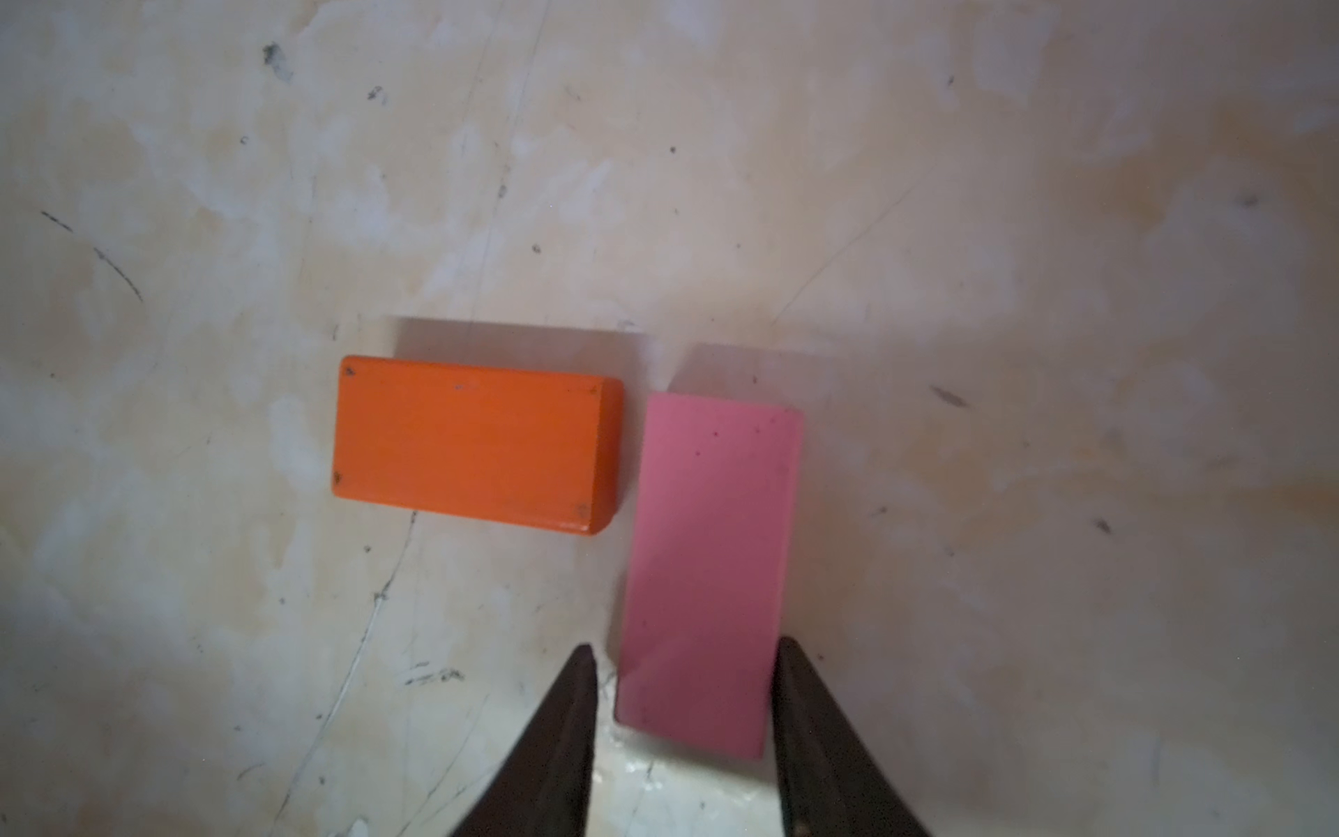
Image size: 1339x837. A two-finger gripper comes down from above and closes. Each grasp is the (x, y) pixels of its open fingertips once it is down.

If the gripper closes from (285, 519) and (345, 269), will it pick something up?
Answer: No

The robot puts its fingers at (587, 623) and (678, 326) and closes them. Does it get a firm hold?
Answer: No

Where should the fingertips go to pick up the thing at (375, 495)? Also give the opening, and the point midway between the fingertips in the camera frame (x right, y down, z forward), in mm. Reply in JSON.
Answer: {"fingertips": [[482, 559], [499, 315]], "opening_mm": 52, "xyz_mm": [-41, 6, 106]}

